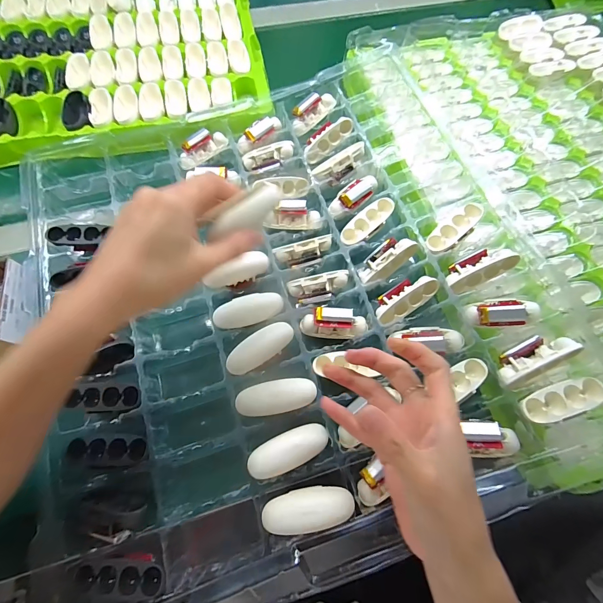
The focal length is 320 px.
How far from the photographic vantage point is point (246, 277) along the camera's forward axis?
32.2 cm

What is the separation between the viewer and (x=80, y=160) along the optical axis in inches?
15.31

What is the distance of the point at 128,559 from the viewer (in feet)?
0.78

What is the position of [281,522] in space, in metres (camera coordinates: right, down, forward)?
(-0.014, 0.162, 0.232)

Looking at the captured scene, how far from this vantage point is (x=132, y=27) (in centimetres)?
47.5

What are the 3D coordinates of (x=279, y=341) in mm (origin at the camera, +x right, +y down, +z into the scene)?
(-20, 37, 294)

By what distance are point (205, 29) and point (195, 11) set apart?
0.04 m

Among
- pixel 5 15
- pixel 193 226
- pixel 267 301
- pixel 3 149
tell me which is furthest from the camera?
pixel 5 15

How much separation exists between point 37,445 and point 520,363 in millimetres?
364

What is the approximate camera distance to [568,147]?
40.7 centimetres

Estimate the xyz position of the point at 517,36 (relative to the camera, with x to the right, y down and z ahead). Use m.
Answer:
(0.324, -0.396, 0.473)

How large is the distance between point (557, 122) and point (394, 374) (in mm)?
441

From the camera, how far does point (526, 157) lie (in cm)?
39.7

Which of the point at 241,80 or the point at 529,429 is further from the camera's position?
the point at 241,80

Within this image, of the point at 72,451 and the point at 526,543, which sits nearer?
the point at 72,451

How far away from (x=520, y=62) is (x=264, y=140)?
1.314 feet

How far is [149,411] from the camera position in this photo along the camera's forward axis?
0.27m

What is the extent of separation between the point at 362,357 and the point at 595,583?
38.87 inches

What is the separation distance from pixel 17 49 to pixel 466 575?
77.0 centimetres

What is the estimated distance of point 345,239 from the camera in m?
0.33

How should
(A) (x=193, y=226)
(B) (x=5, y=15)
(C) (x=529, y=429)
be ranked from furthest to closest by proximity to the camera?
1. (B) (x=5, y=15)
2. (C) (x=529, y=429)
3. (A) (x=193, y=226)

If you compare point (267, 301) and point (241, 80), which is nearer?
point (267, 301)

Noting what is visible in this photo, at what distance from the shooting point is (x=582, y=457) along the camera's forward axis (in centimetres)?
26.5
